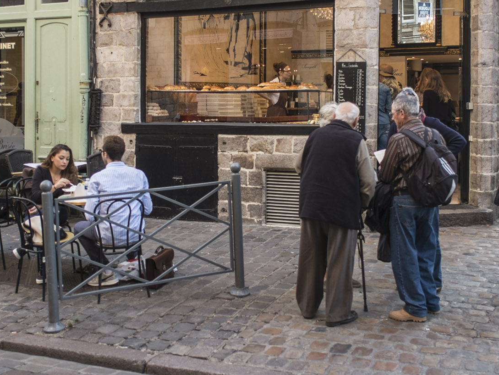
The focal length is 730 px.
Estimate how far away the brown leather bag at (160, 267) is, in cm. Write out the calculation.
Edges: (159, 245), (160, 288)
Physical size: about 36.2 cm
Size in pixels = sqrt((160 - 159)^2 + (288 - 245)^2) = 43 px
Depth = focal length * physical size / size in pixels = 730 * 36.2 / 43 = 614.6 cm
